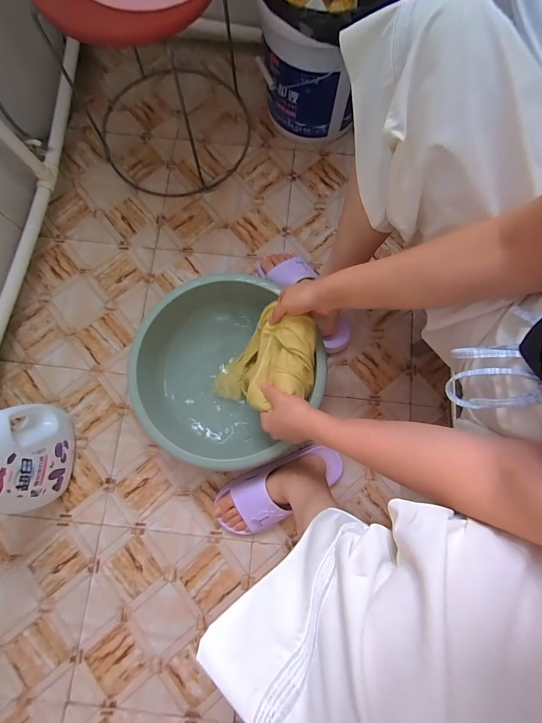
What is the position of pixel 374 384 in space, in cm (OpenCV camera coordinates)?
(22.2, 4.9, 65.9)

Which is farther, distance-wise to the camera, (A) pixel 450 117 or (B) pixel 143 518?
(B) pixel 143 518

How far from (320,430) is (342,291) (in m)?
0.193

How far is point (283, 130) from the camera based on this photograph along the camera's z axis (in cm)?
76.4

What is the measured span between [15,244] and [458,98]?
32.79 inches

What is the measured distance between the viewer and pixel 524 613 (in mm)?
229

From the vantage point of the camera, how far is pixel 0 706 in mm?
537

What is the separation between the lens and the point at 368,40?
340 mm

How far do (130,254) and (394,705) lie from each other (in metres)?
0.798

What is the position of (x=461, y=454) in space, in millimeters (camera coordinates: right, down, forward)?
(188, 91, 304)

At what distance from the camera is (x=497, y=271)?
31.9 centimetres

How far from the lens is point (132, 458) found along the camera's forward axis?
2.047 feet

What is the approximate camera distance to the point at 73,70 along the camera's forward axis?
2.410 feet

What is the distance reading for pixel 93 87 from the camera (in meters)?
0.785

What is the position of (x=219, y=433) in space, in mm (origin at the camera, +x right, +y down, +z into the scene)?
(-98, 140, 594)

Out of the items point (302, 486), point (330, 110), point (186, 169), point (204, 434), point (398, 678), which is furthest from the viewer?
point (186, 169)

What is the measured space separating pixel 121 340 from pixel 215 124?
58.5 centimetres

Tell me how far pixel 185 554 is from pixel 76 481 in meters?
0.261

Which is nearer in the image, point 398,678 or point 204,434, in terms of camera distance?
point 398,678

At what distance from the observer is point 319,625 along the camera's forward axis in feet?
0.829

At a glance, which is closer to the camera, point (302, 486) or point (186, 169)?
point (302, 486)

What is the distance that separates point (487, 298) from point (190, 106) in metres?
0.820

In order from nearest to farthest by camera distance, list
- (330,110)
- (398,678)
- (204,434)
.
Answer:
(398,678) → (204,434) → (330,110)
